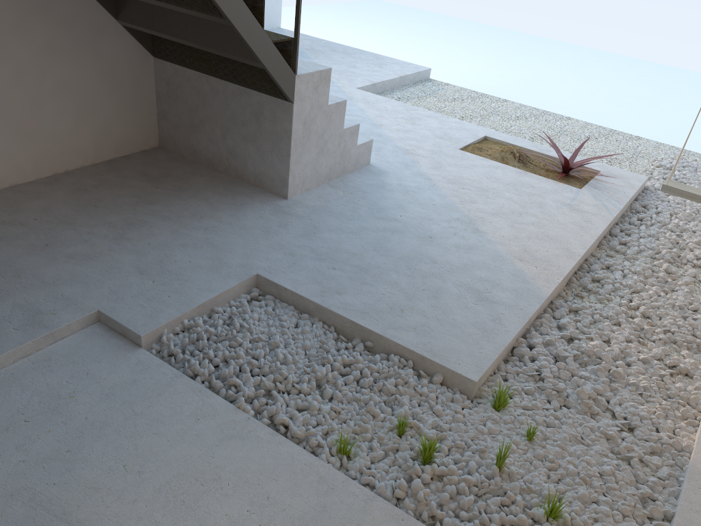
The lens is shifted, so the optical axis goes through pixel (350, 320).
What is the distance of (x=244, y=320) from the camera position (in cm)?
278

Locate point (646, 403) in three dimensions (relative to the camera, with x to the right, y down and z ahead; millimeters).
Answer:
(1306, 366, 2667)

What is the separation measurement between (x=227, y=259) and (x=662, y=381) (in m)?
2.14

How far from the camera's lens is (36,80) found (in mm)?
3292

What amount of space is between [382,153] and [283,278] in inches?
80.0

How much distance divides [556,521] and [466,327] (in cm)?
101

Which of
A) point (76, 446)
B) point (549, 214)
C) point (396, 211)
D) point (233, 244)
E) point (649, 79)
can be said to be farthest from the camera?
point (649, 79)

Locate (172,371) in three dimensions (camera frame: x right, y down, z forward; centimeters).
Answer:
(-71, 20, 240)

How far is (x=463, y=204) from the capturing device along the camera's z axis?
13.0ft

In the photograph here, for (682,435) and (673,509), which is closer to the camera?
(673,509)

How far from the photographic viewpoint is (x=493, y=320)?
2873 mm

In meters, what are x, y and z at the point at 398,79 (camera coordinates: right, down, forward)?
(0.53, -2.66, 6.68)

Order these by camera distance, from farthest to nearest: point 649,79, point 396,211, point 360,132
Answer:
point 649,79, point 360,132, point 396,211

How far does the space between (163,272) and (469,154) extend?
2879mm

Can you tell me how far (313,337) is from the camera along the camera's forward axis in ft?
9.00

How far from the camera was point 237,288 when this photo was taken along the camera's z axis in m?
2.89

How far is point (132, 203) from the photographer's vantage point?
3.42m

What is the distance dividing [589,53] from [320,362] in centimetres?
1429

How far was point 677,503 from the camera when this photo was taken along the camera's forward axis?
218 centimetres

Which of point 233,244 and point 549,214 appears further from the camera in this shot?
point 549,214

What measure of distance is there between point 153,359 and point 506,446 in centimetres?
142

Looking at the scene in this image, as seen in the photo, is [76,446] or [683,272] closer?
[76,446]

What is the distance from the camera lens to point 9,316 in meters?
2.47
